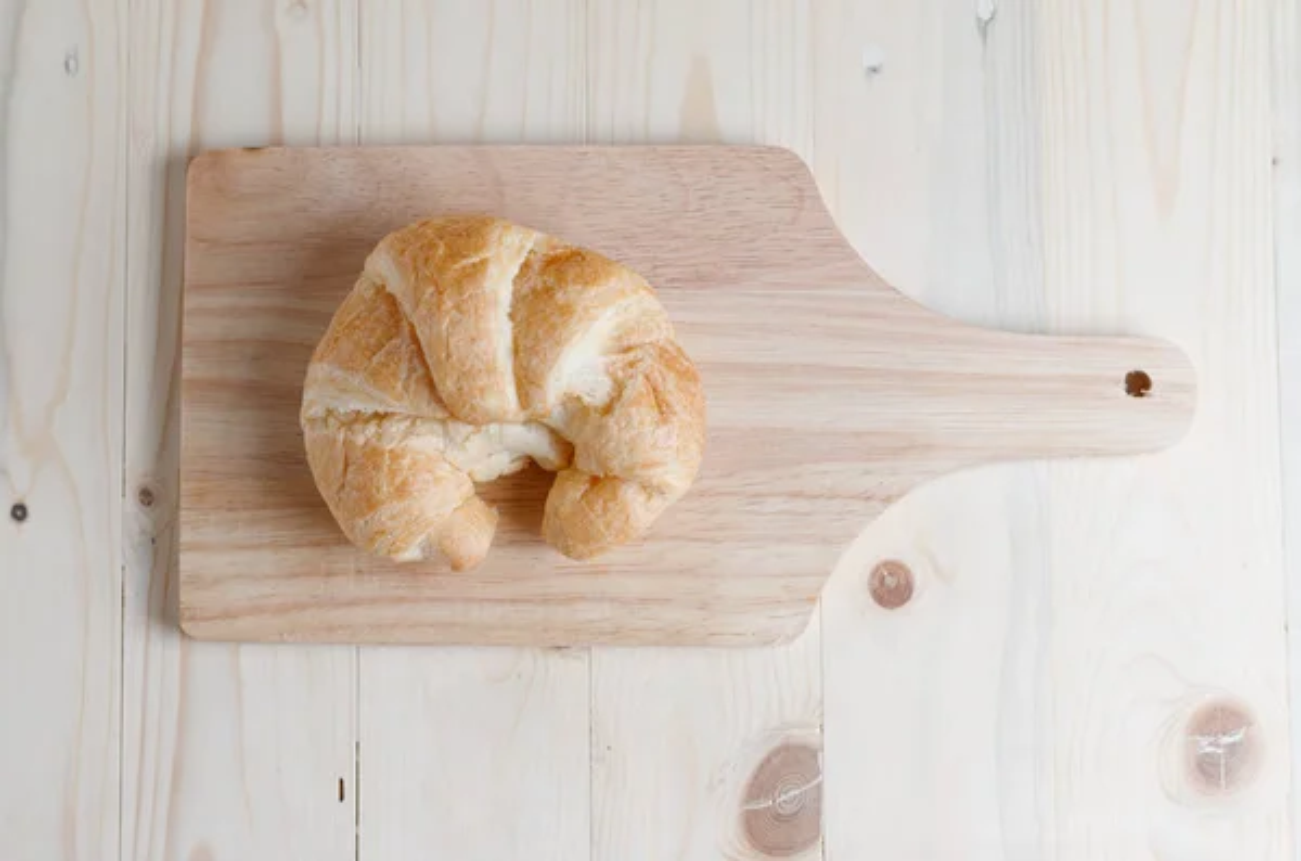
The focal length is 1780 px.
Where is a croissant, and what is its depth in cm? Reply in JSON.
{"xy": [499, 395], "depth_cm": 56.6}
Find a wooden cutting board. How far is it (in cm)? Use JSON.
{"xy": [744, 328], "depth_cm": 61.8}
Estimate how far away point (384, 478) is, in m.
0.577
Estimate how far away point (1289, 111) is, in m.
0.636
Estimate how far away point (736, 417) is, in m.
0.618
